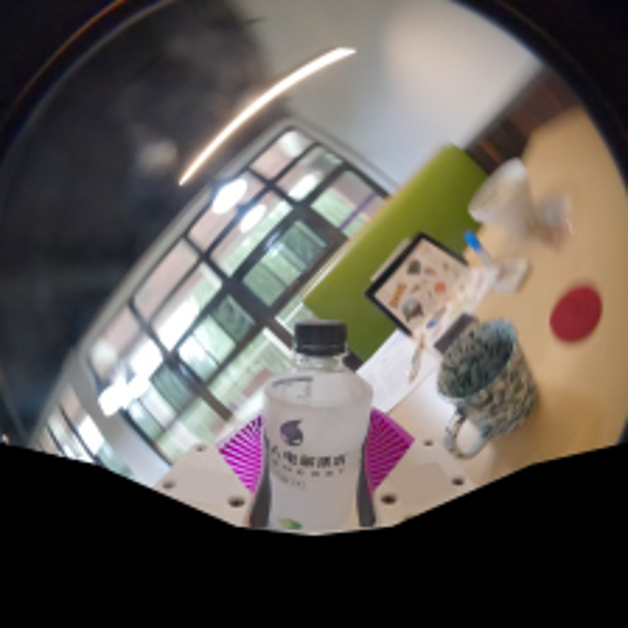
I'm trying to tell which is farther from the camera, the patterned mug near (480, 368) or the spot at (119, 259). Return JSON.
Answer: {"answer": "spot at (119, 259)"}
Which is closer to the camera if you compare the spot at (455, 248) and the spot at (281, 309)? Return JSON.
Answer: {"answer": "spot at (455, 248)"}
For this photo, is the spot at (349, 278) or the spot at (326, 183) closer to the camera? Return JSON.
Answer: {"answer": "spot at (349, 278)"}
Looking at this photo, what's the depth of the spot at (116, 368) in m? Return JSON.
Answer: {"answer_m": 2.85}
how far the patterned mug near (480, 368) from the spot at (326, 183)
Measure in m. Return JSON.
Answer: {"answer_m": 3.40}
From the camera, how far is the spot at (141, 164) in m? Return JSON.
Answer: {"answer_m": 1.84}
